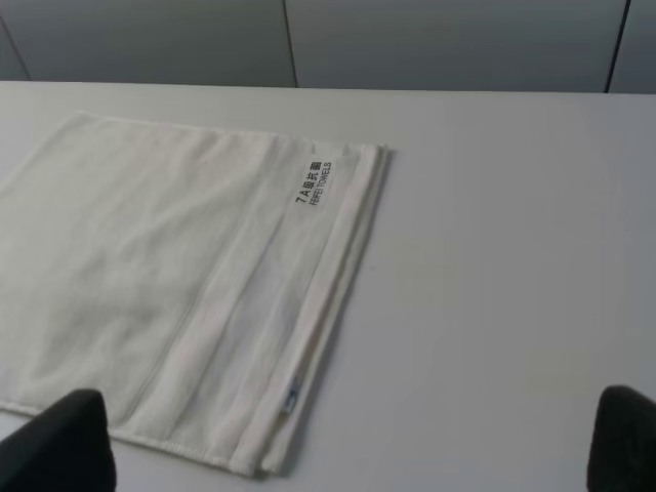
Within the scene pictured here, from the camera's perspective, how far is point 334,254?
512 millimetres

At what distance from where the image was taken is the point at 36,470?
9.2 centimetres

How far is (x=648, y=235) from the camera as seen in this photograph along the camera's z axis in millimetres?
492

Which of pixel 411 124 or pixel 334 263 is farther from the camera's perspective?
pixel 411 124

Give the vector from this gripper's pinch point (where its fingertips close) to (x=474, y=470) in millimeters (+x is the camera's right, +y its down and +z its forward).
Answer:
(86, 104, 261)

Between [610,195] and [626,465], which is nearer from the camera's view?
[626,465]

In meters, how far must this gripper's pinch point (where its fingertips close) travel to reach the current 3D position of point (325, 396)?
0.31

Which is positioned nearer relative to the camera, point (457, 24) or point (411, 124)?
point (411, 124)

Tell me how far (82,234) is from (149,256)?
0.08m

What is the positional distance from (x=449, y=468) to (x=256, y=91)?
1.528 ft

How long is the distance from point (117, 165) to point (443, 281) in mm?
352

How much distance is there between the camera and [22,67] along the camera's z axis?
0.93 meters

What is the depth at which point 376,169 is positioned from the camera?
58.1 cm

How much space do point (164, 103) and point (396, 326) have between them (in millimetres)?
400

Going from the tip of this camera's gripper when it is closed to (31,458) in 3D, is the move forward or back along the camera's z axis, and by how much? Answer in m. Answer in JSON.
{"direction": "back", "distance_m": 0.028}

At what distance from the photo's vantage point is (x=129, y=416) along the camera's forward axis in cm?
43.0

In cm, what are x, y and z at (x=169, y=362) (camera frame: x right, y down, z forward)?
(-11.5, 8.2, 45.7)

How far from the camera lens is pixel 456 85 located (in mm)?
813

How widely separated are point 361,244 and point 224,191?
0.482ft

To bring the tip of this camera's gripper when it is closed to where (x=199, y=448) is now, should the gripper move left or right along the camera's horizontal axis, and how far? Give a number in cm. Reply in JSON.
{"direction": "left", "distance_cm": 8.8}

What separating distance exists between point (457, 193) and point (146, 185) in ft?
0.97

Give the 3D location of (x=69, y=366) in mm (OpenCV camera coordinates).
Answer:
(-191, 86, 464)

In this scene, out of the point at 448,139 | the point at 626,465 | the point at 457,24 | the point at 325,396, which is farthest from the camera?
the point at 457,24

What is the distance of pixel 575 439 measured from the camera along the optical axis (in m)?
0.39

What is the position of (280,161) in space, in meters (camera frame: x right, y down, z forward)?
(-0.045, -0.087, 0.605)

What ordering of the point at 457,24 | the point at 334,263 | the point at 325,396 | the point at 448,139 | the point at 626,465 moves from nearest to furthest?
1. the point at 626,465
2. the point at 325,396
3. the point at 334,263
4. the point at 448,139
5. the point at 457,24

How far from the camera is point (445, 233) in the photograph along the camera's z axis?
51.7 centimetres
